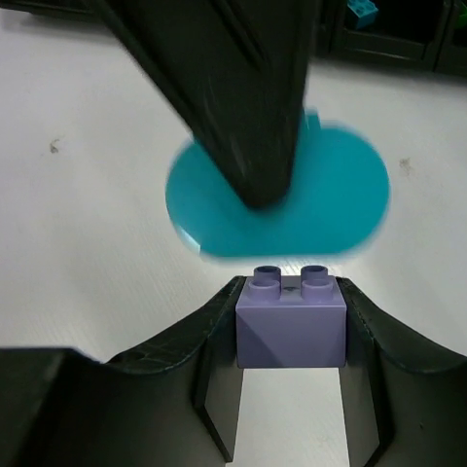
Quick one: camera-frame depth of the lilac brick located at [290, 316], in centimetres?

11 cm

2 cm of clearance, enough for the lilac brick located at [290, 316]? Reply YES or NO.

NO

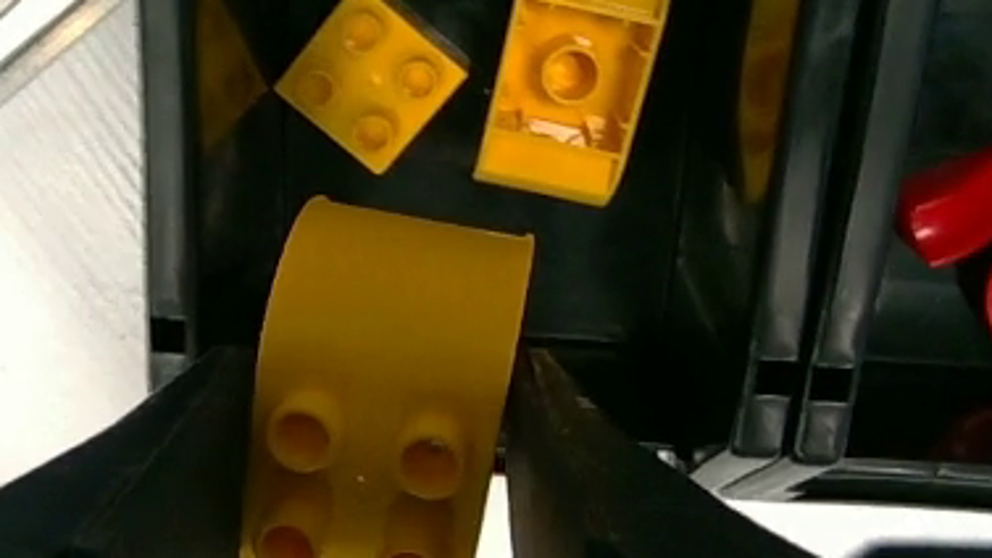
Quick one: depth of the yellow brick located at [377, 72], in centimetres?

23 cm

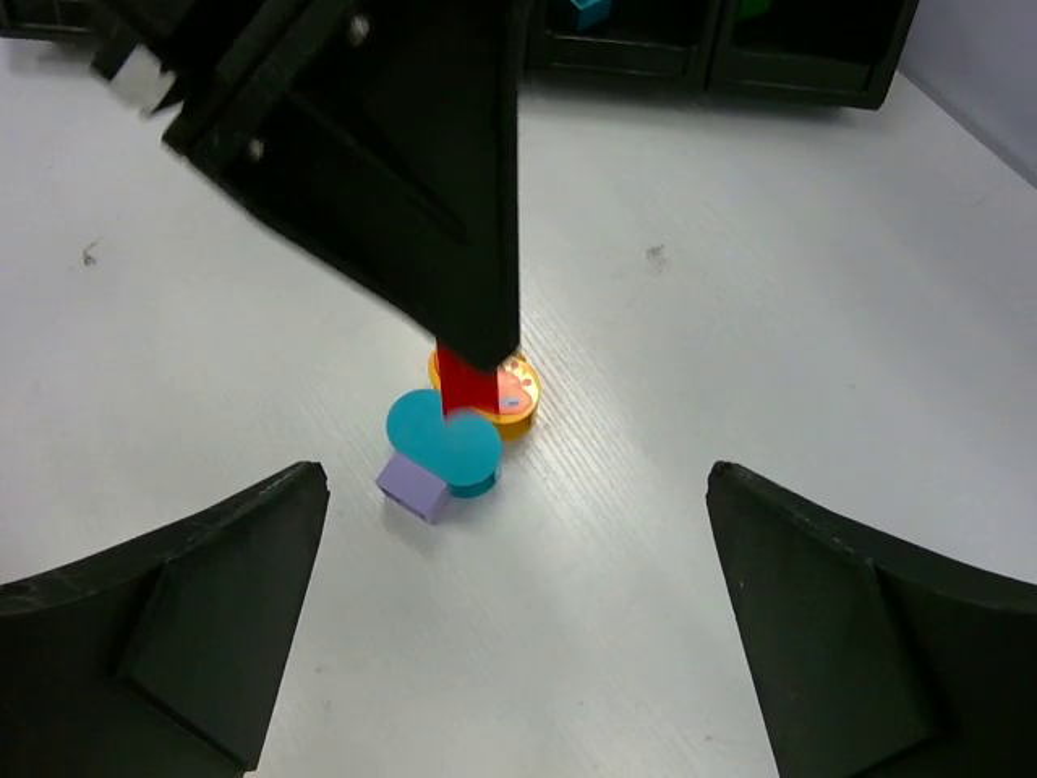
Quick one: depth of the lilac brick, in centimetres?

32 cm

